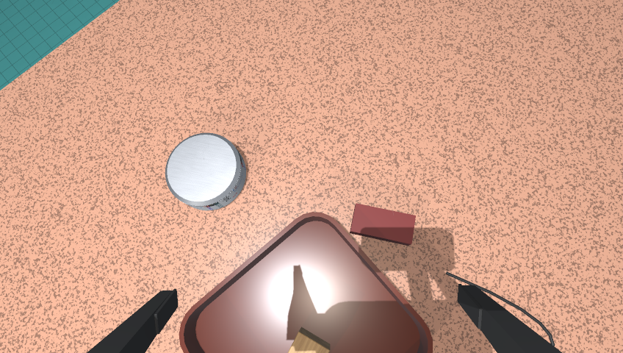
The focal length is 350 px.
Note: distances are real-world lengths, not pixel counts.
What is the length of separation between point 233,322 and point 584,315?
1.182 feet

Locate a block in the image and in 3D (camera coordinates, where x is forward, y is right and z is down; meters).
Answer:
(383, 224), at (0.377, 0.076, 0.051)

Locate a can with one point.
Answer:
(206, 171)

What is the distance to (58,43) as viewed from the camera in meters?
1.464

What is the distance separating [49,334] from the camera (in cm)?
38.2

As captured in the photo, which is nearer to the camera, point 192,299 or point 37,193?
point 192,299

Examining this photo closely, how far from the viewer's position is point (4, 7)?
1.531 m

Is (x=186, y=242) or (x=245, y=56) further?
(x=245, y=56)

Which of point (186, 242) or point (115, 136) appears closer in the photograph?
point (186, 242)

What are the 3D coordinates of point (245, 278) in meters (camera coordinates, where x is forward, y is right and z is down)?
(0.385, -0.072, 0.111)

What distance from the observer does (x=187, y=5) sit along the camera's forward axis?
493mm

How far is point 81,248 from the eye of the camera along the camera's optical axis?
0.406 meters

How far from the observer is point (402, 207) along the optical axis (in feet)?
1.311

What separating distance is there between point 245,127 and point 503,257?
0.329 metres

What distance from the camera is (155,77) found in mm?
463

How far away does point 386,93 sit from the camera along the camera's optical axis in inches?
17.31

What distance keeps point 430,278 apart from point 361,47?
294 millimetres

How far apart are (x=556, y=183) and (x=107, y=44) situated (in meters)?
0.590

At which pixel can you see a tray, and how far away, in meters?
(305,297), 0.376 meters

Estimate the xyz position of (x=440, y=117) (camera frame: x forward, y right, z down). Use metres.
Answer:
(0.427, 0.156, -0.071)
